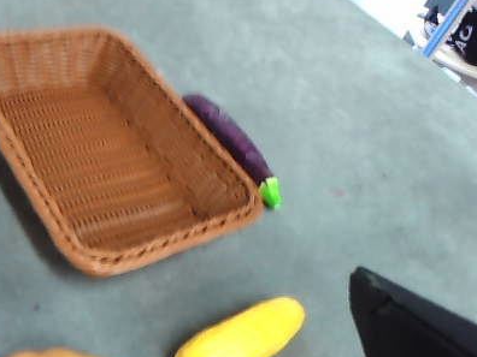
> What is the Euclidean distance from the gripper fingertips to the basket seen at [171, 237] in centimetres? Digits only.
30.0
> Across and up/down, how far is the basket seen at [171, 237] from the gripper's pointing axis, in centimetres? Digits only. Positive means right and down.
0.3, 12.4
